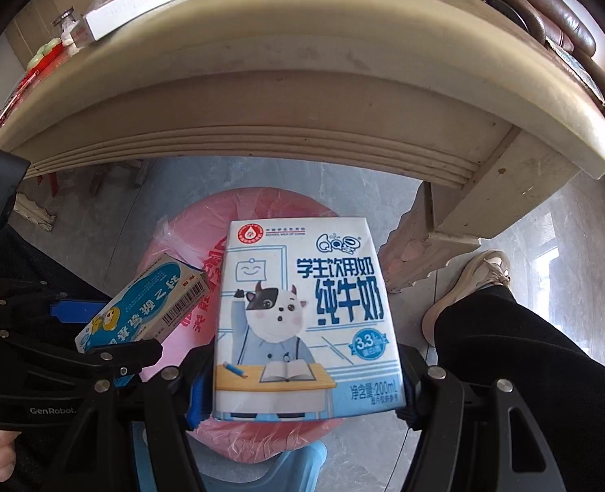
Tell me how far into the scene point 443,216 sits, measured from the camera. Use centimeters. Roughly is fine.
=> 19 centimeters
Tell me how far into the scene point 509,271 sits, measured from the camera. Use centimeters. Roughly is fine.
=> 40 centimeters
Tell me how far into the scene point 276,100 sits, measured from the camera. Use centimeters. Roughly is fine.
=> 12 centimeters
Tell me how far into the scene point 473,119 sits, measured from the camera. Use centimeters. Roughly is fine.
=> 9 centimeters
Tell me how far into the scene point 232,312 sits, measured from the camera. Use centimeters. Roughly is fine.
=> 8 centimeters
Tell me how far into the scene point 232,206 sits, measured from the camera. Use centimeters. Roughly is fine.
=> 26 centimeters
